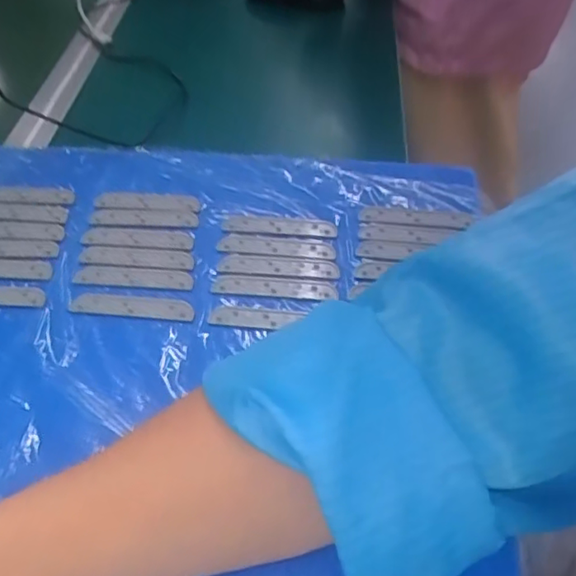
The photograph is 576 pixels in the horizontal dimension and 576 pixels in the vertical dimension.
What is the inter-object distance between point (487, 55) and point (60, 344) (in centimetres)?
51.0

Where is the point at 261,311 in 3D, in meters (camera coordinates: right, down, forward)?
(-0.016, 0.014, 0.356)

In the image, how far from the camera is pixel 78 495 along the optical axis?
0.733ft

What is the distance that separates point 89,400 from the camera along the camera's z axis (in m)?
0.321

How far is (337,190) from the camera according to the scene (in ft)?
1.387

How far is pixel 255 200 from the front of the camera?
0.424 m

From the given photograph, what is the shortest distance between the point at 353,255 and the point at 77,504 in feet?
0.742

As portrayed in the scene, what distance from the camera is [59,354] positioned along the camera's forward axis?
1.119 feet

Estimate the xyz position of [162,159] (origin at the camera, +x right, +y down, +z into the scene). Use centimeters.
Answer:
(-9.9, -10.1, 46.3)

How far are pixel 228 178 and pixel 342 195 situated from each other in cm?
8.7

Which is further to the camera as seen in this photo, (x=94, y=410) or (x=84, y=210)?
(x=84, y=210)

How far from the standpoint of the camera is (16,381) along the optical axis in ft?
1.079

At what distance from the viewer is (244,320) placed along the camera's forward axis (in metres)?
0.352

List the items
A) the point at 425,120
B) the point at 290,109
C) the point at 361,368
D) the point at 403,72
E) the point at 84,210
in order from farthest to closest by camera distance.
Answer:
1. the point at 290,109
2. the point at 425,120
3. the point at 403,72
4. the point at 84,210
5. the point at 361,368

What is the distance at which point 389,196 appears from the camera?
41.8 cm

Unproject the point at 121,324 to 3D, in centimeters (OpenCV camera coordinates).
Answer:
(-10.2, 2.2, 35.9)

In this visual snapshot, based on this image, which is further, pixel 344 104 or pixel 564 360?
pixel 344 104

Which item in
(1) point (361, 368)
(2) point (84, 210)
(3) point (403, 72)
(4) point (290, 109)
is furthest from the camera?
(4) point (290, 109)

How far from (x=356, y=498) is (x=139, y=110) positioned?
52.3 centimetres

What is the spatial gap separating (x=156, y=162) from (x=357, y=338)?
0.283 meters

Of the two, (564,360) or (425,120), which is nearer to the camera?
(564,360)

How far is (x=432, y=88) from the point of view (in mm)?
726
